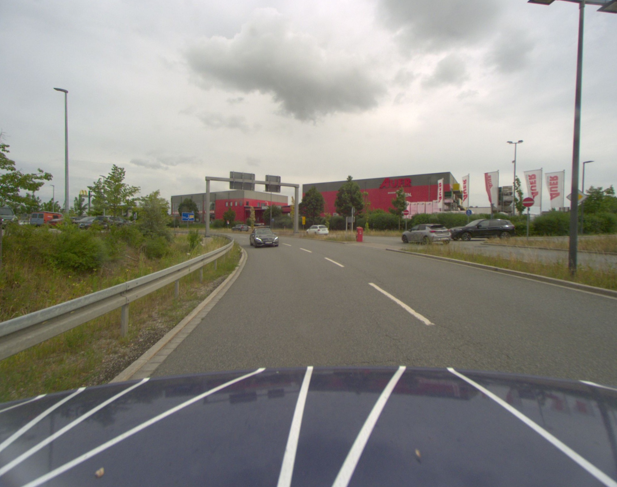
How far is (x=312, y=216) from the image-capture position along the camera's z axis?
5814 cm

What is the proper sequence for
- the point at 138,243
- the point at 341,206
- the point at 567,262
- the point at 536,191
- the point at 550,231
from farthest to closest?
the point at 341,206
the point at 536,191
the point at 550,231
the point at 138,243
the point at 567,262

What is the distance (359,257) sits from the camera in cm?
1334

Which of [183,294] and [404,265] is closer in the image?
[183,294]

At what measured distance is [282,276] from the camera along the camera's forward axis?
9302 millimetres

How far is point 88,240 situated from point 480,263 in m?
16.6

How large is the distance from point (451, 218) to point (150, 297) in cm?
3252

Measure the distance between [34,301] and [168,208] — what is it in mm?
22564

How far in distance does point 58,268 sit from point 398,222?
38.7 m

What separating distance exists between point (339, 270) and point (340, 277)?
116cm

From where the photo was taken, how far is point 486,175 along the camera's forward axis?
3055 centimetres

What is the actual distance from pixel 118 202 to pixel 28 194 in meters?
8.23

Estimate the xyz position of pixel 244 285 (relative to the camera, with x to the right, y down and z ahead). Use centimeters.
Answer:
(-188, 123, 820)

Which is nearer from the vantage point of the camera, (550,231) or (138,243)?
(138,243)

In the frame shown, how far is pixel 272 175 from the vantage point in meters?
33.8

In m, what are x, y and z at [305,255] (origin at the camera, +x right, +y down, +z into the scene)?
(-0.14, 0.64, 15.22)

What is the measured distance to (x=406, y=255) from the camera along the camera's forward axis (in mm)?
12852

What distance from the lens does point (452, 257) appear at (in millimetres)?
11199

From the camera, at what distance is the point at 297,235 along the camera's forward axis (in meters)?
34.6

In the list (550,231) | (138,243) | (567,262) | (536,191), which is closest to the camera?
(567,262)

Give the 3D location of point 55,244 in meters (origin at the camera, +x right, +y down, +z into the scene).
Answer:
(-10.82, 0.01, 11.81)

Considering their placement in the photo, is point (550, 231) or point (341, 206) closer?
point (550, 231)

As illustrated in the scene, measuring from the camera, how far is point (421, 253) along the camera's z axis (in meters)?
12.6
